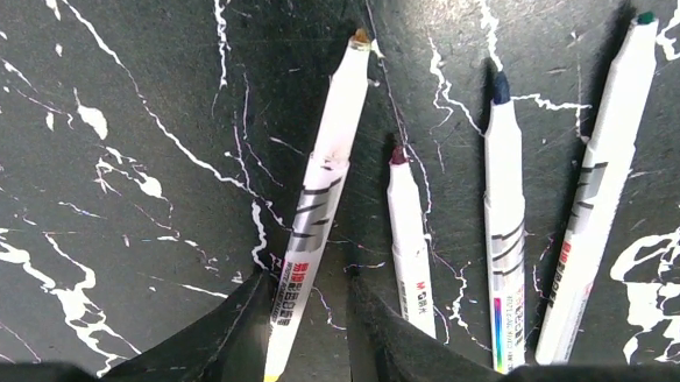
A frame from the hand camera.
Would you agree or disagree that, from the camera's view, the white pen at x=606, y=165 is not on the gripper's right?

disagree

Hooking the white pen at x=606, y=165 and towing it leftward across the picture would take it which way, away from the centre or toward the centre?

toward the centre

